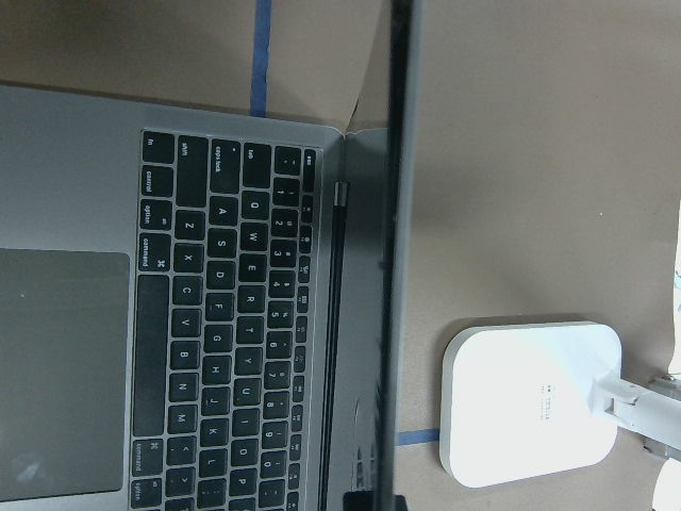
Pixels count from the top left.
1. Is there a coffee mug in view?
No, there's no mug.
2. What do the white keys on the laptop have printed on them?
The keys are black, with white letters and symbols.
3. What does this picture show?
An open laptop seen from above on a brownish surface with strips of blue tape, next to a white, rounded rectangular base with an arm attached.
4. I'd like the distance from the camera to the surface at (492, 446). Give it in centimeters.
37.0
